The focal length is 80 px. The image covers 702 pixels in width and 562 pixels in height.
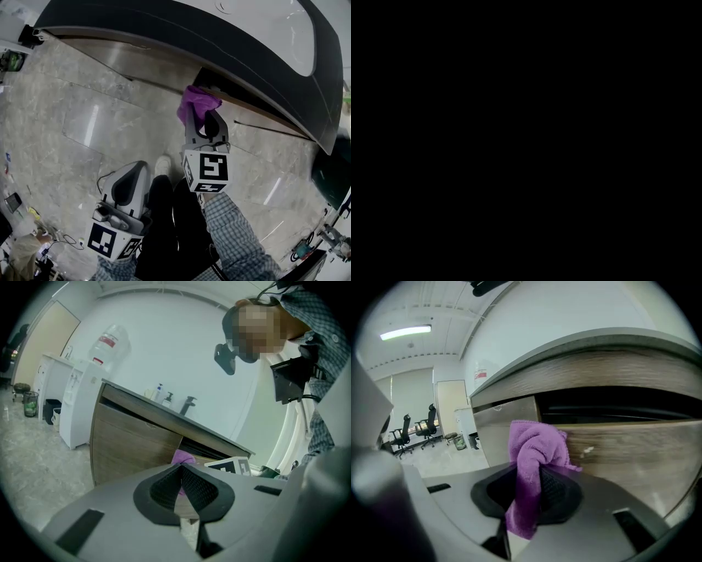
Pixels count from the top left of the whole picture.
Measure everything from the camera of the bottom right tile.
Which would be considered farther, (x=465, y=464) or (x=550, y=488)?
(x=465, y=464)

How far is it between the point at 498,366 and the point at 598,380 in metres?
1.183

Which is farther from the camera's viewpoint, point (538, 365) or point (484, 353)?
point (484, 353)

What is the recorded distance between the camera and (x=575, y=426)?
8.3cm

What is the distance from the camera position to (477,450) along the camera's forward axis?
1310mm

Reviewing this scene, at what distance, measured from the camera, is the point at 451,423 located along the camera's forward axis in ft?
6.744

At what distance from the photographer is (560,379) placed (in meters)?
0.106

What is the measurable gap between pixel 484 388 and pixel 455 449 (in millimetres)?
1981

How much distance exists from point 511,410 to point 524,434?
105 mm

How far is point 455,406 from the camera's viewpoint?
2.140 metres

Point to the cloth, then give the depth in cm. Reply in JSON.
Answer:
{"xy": [534, 445], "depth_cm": 9.6}

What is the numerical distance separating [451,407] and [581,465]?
321.1 centimetres

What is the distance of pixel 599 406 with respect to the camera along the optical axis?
0.097m

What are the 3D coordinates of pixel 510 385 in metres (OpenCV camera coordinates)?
(-0.038, -0.080, 0.173)

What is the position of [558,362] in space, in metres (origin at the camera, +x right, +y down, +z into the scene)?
(0.044, -0.084, 0.100)

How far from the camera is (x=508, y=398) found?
0.189 metres

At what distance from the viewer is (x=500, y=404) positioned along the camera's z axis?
0.220 meters

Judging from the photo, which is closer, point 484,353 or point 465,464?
point 465,464
